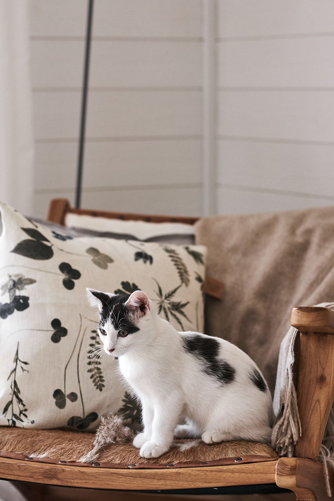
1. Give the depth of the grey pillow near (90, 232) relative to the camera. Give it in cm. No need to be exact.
Roughly 153 cm
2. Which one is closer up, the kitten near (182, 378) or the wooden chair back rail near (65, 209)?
The kitten
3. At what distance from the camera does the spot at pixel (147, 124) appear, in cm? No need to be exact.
Roughly 198 cm
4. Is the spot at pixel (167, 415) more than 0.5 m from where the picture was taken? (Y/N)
Y
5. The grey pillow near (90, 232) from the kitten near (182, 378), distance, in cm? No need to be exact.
Roughly 48 cm
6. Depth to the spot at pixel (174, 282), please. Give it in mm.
Roughly 1358 mm
